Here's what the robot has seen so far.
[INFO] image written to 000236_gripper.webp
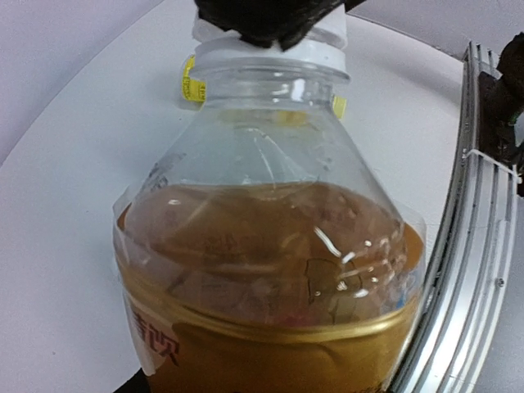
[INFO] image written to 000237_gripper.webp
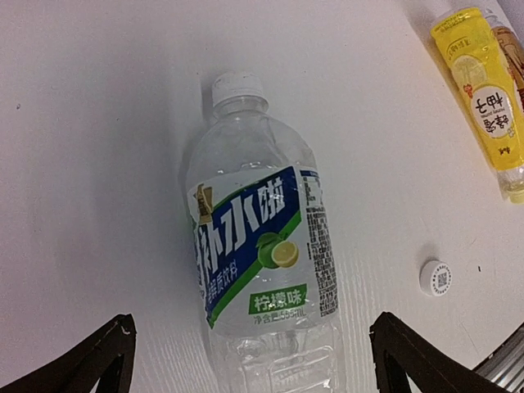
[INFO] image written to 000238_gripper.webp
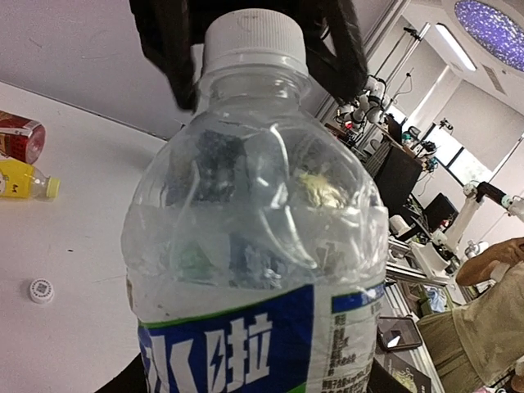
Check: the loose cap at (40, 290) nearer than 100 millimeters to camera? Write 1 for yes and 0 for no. 0
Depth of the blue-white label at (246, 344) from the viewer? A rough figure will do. 43 millimeters.
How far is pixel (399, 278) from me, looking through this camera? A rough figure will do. 672 millimeters.
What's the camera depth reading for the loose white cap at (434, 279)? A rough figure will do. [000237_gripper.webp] 185 millimeters.
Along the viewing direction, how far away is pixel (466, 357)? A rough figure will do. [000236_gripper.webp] 203 millimeters.
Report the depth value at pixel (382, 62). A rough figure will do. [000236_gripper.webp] 403 millimeters.
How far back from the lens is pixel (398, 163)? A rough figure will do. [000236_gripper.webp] 322 millimeters.
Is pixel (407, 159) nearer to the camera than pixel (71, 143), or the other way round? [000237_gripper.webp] Pixel (71, 143).
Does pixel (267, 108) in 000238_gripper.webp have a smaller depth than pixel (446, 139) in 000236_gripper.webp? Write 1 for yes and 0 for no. 1
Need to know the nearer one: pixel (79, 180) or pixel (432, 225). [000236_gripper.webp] Pixel (432, 225).
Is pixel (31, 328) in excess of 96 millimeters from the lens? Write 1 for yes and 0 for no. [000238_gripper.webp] 1
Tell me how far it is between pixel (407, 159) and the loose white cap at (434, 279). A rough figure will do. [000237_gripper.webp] 101 millimeters.
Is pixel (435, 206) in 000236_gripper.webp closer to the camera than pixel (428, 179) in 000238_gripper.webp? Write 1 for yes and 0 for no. 1
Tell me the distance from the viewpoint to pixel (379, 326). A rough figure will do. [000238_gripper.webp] 478 millimeters.
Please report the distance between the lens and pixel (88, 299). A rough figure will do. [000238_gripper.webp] 282 millimeters.
